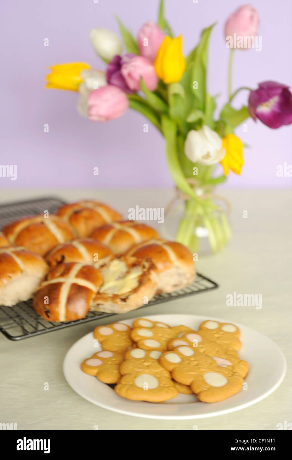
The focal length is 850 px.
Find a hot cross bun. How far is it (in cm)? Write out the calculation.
Position in the image: (67, 292)
Endpoints: (36, 312), (97, 270)
Size in pixels = √((97 - 36)² + (312 - 270)²) = 74 px
Actual size ≈ 9.2 cm
Distance from the camera = focal length × actual size / size in pixels = 850 × 9.2 / 74 = 105.7 cm
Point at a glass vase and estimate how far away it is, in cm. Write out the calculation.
Position in the image: (199, 224)
Endpoints: (164, 220), (230, 228)
Size in pixels = √((230 - 164)² + (228 - 220)²) = 66 px
Actual size ≈ 10.3 cm
Distance from the camera = focal length × actual size / size in pixels = 850 × 10.3 / 66 = 132.7 cm
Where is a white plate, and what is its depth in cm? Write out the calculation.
Position in the image: (183, 404)
Endpoints: (67, 381), (284, 370)
Size in pixels = √((284 - 67)² + (381 - 370)²) = 217 px
Actual size ≈ 24.0 cm
Distance from the camera = focal length × actual size / size in pixels = 850 × 24.0 / 217 = 94.0 cm
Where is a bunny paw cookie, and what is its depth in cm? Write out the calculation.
Position in the image: (201, 374)
Endpoints: (161, 353), (236, 392)
Size in pixels = √((236 - 161)² + (392 - 353)²) = 85 px
Actual size ≈ 9.3 cm
Distance from the camera = focal length × actual size / size in pixels = 850 × 9.3 / 85 = 93.0 cm
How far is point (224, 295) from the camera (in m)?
1.19
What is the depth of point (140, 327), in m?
1.02
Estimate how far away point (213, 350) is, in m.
0.98
